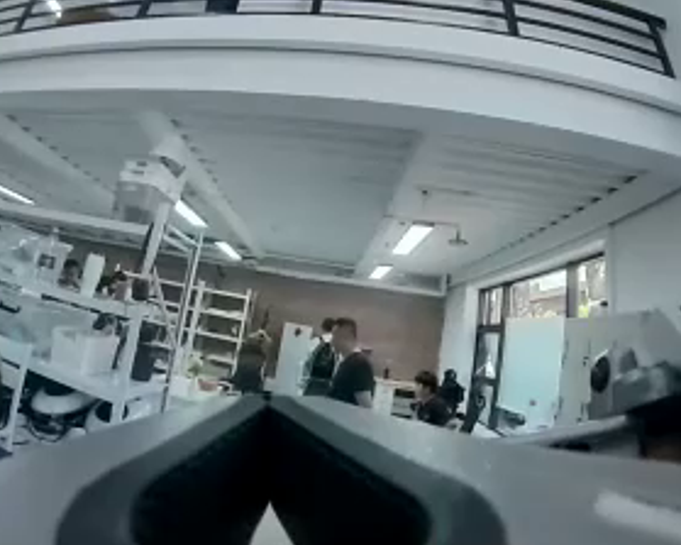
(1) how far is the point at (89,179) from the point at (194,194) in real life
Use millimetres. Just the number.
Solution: 1682
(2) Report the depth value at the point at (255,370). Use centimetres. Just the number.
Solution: 570.4
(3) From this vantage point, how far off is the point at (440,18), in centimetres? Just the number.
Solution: 197.4
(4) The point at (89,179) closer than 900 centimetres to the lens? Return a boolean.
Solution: True
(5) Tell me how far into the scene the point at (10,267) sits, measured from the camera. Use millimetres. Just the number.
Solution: 1574
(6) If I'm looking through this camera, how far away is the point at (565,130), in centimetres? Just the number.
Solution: 169.4
